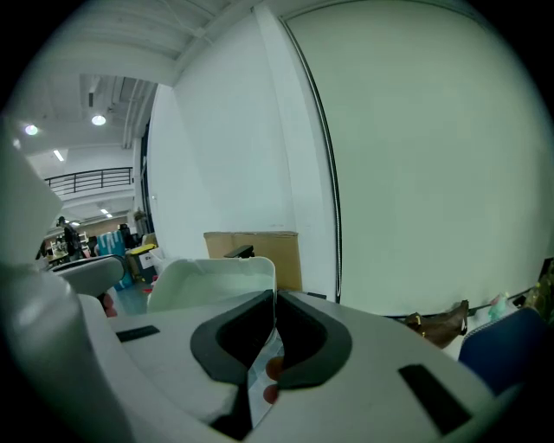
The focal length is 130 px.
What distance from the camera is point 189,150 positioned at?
0.752 m

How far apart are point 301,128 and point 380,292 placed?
2.433 ft

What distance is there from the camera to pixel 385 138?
15.03 inches

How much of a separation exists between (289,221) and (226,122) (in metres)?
0.591

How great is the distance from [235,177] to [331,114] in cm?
52.2

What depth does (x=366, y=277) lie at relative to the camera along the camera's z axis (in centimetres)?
49.3

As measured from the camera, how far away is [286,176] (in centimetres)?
43.2

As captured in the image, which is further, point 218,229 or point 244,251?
point 218,229

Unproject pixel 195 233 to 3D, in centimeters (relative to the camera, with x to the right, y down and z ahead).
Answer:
(-59.3, 8.4, 85.4)

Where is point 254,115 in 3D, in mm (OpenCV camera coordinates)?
(-94, -451, 461)

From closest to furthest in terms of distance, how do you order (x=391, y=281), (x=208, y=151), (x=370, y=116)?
(x=370, y=116) < (x=391, y=281) < (x=208, y=151)

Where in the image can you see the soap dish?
(213,281)

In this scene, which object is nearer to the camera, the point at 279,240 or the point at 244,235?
the point at 279,240

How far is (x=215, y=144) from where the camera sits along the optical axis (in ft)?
1.965

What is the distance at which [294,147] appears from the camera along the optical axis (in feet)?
1.241

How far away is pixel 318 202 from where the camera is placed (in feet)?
1.225

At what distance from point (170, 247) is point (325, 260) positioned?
1.702 meters

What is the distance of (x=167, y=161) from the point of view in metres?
1.023
